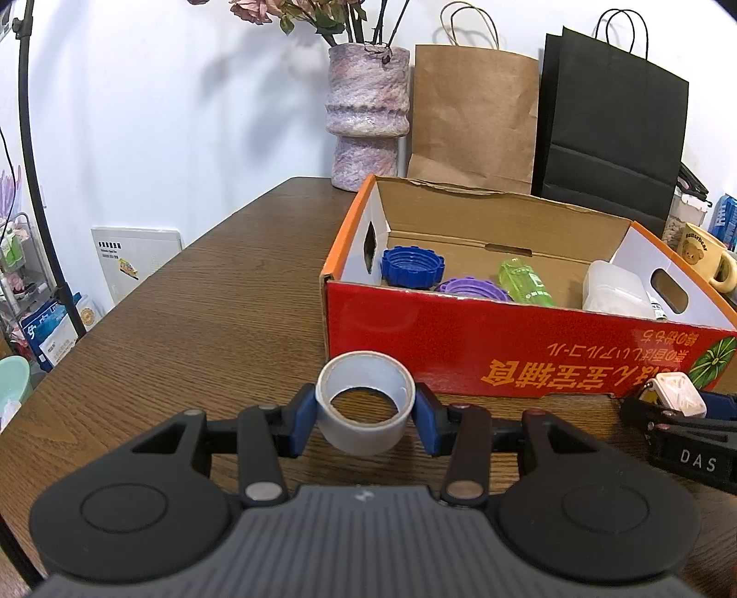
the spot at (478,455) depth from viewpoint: 3 in.
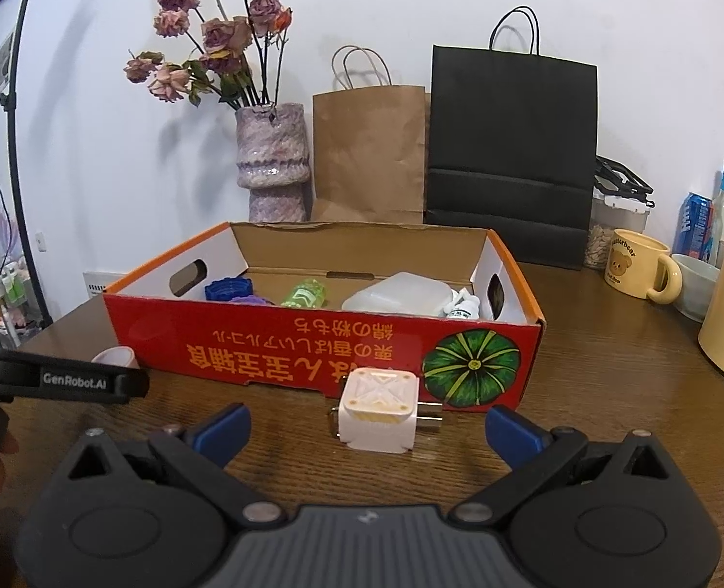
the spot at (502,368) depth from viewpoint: 8 in.
